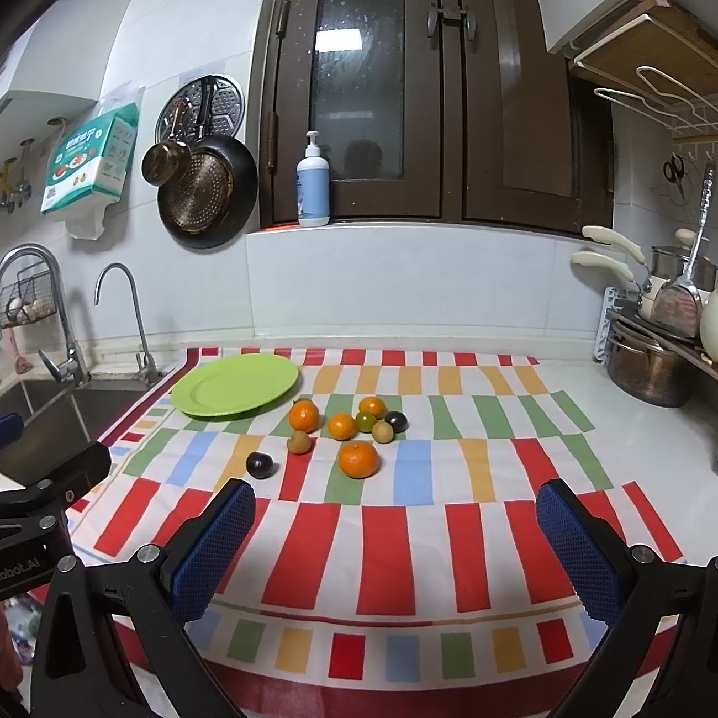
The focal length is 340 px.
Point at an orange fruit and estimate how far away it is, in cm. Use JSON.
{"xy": [358, 459], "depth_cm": 33.9}
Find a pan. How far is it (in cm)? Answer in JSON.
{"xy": [205, 207], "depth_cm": 48.4}
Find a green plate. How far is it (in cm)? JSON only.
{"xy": [242, 382], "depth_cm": 53.7}
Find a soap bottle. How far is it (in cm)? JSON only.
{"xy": [312, 173], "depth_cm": 51.1}
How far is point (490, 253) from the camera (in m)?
0.579
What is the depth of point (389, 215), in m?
0.610
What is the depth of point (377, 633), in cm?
19.3
